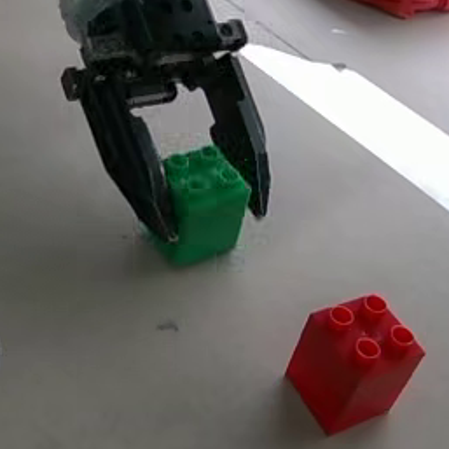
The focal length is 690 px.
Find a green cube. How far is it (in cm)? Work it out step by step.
Position in the image: (210, 193)
Edge pixels: (198, 261), (209, 148)
Size in the image = sqrt((209 - 198)^2 + (261 - 148)^2) = 114 px
Physical size: about 4.9 cm
Distance = focal length * physical size / size in the image = 690 * 4.9 / 114 = 29.7 cm
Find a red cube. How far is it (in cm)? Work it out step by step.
Position in the image: (353, 360)
Edge pixels: (301, 395), (404, 325)
Size in the image = sqrt((404 - 301)^2 + (395 - 325)^2) = 125 px
Physical size: about 4.6 cm
Distance = focal length * physical size / size in the image = 690 * 4.6 / 125 = 25.4 cm
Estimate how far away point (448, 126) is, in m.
0.412
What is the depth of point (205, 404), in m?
0.253
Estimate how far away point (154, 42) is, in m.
0.276
